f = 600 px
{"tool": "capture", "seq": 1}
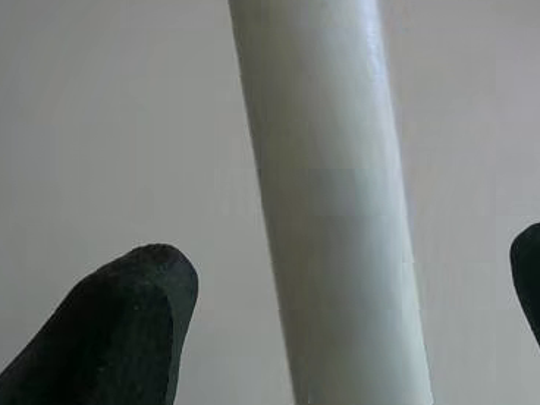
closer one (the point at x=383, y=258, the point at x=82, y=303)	the point at x=82, y=303
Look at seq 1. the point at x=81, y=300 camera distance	3.0 inches
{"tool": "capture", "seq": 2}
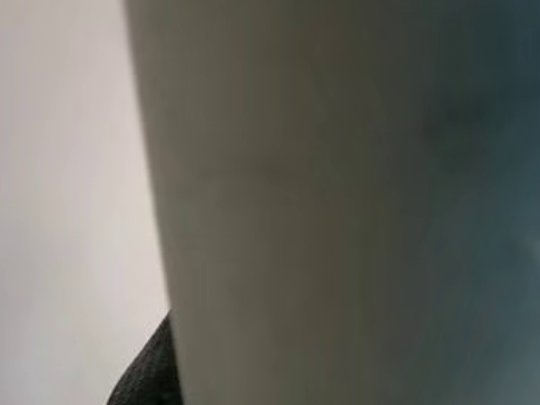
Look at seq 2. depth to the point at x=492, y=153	1.8 inches
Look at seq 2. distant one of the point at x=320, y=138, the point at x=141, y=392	the point at x=141, y=392
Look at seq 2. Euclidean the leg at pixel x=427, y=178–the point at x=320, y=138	0.4 inches
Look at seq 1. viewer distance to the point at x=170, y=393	3.8 inches
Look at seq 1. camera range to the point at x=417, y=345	4.1 inches
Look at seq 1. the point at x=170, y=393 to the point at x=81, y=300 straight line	1.1 inches
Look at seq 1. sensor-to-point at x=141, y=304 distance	3.1 inches
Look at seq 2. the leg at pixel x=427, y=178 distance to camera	1.8 inches
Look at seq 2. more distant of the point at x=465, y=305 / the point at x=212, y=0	the point at x=212, y=0
